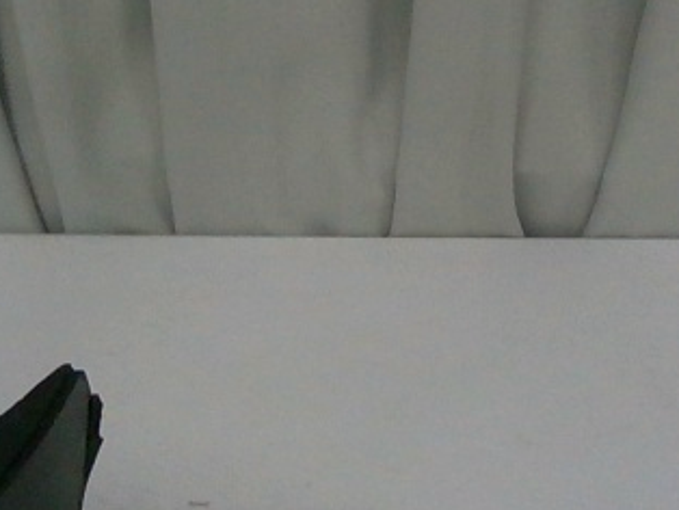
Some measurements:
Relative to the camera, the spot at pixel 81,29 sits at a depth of 47 centimeters.
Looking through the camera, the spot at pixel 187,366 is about 48 centimeters away.
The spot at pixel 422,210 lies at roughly 55 centimeters from the camera.
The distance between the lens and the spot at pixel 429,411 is 45 centimeters.
